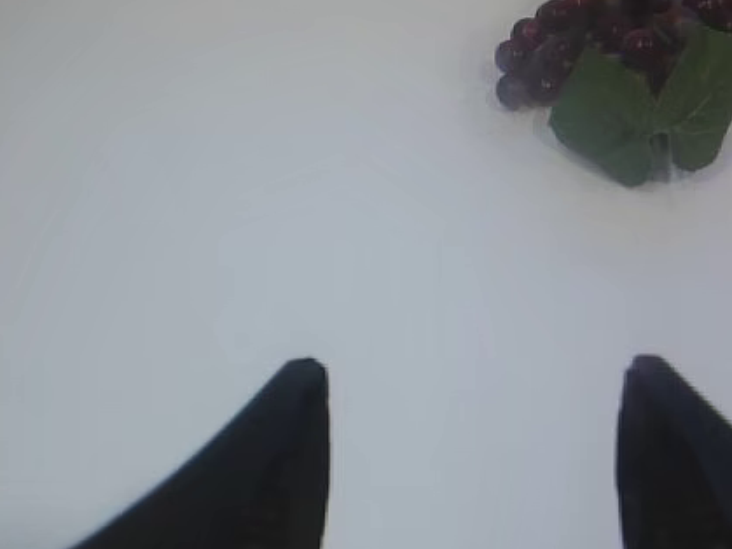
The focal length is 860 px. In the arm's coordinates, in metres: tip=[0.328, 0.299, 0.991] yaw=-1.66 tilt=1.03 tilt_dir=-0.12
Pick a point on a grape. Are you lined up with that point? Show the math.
Grape: at (633, 16)
Spot straight below the gripper: below the image
Gap right in the image: about 0.103 m
Gap up in the image: about 0.320 m
Image right, in the arm's axes = (cos(yaw), sin(yaw)) = (cos(-1.66), sin(-1.66)) = (-0.089, -0.996)
Image up, in the arm's axes = (-sin(yaw), cos(yaw)) = (0.996, -0.089)
Move = gap right * image right + gap up * image up = 0.103 * (-0.089, -0.996) + 0.320 * (0.996, -0.089) = (0.310, -0.131) m
Target = tip + move = (0.328, 0.299) + (0.310, -0.131) = (0.638, 0.168) m
Length of the move = sqrt(0.310^2 + (-0.131)^2) = 0.337 m
Lined up (within 0.02 m)? 0.337 >= 0.02, so no
